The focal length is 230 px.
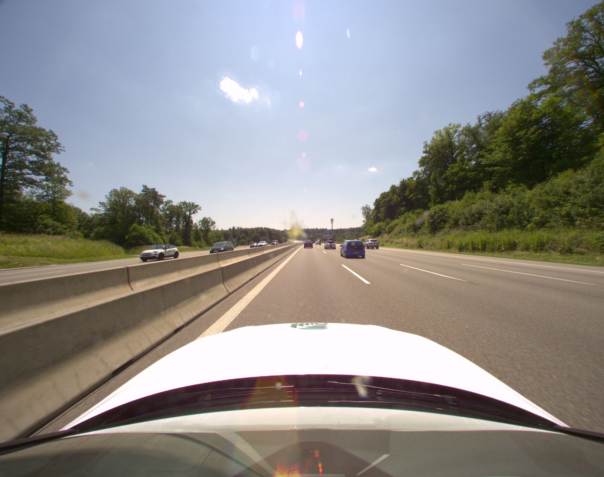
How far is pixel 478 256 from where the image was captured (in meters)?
19.3

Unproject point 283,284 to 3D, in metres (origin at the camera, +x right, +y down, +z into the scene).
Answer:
(-0.77, 1.59, 7.59)

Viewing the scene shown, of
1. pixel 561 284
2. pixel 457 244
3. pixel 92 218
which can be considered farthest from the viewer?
pixel 92 218

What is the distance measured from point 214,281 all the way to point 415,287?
5.79 meters

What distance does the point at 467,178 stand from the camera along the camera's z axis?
43836 mm

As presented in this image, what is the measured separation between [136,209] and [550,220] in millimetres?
88409

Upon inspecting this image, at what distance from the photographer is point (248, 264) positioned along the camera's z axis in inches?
356

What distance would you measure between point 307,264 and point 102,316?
11.7 metres

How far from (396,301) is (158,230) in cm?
8305

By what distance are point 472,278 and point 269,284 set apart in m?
7.46

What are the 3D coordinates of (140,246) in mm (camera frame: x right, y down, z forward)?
(-45466, 2578, 62056)

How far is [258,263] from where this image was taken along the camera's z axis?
35.5 ft

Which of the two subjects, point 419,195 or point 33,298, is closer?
point 33,298

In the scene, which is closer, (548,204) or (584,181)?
(584,181)

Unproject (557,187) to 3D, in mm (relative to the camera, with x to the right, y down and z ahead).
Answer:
(23302, -4515, 20960)

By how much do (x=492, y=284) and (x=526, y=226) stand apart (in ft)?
70.6

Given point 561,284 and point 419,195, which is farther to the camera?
point 419,195

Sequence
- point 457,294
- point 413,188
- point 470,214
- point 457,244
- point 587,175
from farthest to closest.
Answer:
point 413,188 > point 470,214 > point 457,244 > point 587,175 > point 457,294

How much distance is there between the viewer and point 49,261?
23.6 metres

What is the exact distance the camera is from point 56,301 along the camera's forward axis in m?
4.27

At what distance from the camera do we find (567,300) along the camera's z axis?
5394mm

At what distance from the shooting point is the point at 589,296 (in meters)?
5.75

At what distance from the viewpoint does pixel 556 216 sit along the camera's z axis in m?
19.7
